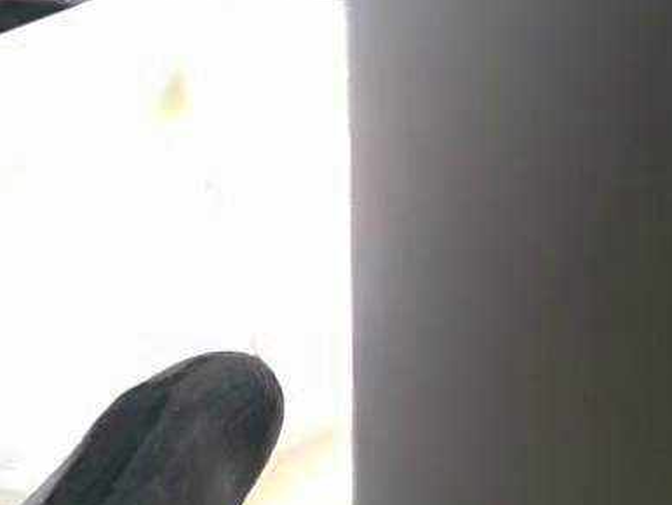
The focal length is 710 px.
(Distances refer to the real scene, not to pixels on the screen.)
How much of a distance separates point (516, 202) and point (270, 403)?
4.7cm

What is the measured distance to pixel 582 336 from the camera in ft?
0.198

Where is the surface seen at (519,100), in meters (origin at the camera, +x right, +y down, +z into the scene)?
(0.016, -0.013, 0.060)

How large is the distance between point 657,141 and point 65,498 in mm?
58

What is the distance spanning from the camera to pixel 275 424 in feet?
0.312

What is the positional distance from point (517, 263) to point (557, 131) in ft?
0.042

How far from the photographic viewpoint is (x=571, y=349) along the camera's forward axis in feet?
0.202

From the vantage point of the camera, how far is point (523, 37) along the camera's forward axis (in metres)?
0.078

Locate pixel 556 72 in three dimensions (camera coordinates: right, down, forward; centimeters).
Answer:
(1.8, -1.4, 5.5)

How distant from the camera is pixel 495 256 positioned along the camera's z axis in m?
0.065

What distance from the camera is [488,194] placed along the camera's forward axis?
65mm

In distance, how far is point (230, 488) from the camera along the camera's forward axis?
81 millimetres

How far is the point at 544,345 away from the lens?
0.208ft

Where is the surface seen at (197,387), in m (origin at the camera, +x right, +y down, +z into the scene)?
(-0.016, 0.016, 0.085)

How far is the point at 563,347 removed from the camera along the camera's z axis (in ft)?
0.203
